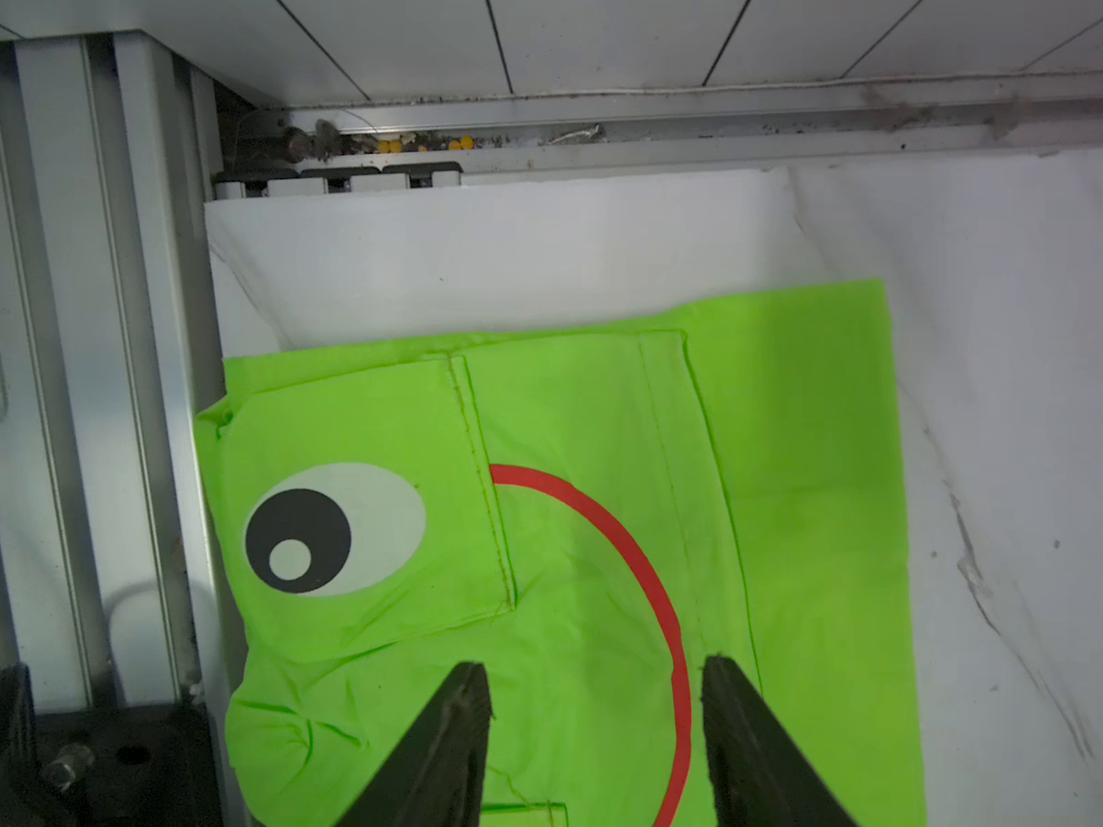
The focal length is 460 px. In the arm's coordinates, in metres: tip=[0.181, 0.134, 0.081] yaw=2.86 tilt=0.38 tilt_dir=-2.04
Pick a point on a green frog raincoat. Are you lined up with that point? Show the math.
Green frog raincoat: at (578, 501)
Spot straight below the gripper: (559, 548)
Offset right in the picture ≈ 0.006 m
Offset up in the picture ≈ 0.015 m
Picture right, in the arm's axes = (cos(yaw), sin(yaw)) = (cos(2.86), sin(2.86)) = (-0.961, 0.278)
Picture up, in the arm's axes = (-sin(yaw), cos(yaw)) = (-0.278, -0.961)
Move = offset right · picture right + offset up · picture up = 0.006 · (-0.961, 0.278) + 0.015 · (-0.278, -0.961) = (-0.010, -0.013) m
New position = tip + move = (0.181, 0.134) + (-0.010, -0.013) = (0.171, 0.121) m
Length of the move = √((-0.010)² + (-0.013)²) = 0.016 m
Lined up (within 0.02 m)? 0.016 < 0.02, so yes
